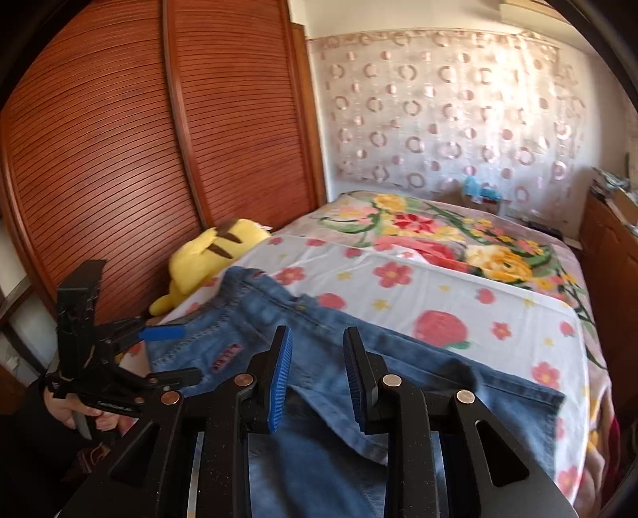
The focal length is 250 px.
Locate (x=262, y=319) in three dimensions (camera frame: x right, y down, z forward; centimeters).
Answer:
(-6.8, 5.7, 30.9)

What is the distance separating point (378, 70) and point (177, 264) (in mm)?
1988

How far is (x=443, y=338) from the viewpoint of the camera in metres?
0.272

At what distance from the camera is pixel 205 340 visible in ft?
0.975

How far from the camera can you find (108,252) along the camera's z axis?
60.8 cm

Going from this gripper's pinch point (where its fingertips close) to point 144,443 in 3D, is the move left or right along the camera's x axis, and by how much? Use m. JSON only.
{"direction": "left", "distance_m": 0.051}

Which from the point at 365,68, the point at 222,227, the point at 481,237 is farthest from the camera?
the point at 365,68

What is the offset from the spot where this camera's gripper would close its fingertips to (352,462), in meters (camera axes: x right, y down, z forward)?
(0.031, 0.127, 0.040)

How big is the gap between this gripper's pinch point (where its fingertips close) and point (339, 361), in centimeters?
13.8

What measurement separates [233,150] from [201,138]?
16.5 cm

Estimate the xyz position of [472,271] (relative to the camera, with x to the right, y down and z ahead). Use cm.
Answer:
(55.5, -1.2, 75.6)

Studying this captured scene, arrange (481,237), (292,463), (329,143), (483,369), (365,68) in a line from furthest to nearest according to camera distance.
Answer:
(329,143) → (365,68) → (481,237) → (483,369) → (292,463)

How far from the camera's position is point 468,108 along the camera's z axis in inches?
49.26

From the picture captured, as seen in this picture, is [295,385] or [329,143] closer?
[295,385]

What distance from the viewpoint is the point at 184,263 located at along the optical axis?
62.4 centimetres

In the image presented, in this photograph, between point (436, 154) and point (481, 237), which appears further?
point (436, 154)

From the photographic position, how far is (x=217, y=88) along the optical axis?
724 mm

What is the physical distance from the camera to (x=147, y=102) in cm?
54.8

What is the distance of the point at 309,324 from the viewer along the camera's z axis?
0.297m

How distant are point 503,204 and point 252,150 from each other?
175.7 centimetres

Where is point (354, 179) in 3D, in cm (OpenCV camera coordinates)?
(36.1, -88.0, 216.5)

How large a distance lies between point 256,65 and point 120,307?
3.815ft

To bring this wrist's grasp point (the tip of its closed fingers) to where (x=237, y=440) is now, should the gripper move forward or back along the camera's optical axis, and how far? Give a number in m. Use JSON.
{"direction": "back", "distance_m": 0.076}

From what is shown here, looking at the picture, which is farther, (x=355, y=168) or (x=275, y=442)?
(x=355, y=168)

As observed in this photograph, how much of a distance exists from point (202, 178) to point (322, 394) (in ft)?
2.893

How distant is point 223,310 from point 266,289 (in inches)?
2.79

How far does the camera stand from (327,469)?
0.165 m
